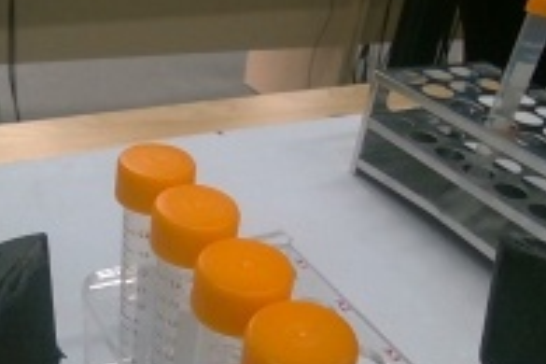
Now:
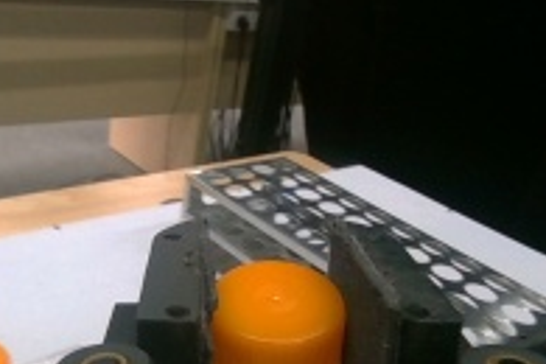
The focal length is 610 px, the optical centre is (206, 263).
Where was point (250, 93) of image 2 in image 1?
[404, 23]
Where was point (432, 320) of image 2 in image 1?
on the gripper
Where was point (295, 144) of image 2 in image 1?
hidden
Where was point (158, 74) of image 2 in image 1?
[304, 3]
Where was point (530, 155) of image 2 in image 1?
out of view
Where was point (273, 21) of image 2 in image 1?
out of view
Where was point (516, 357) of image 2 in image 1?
on the gripper
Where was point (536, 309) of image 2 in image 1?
out of view
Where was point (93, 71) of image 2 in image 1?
out of view
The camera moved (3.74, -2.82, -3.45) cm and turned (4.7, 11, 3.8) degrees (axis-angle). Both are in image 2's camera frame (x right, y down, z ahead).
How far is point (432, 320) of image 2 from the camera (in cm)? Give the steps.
Same point in image 1: it moves with the camera, so can't triangulate
Depth by eye ~ 7.7 cm
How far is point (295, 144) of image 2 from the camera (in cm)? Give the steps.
Same point in image 1: hidden, so can't triangulate
Depth by eye ~ 170.4 cm
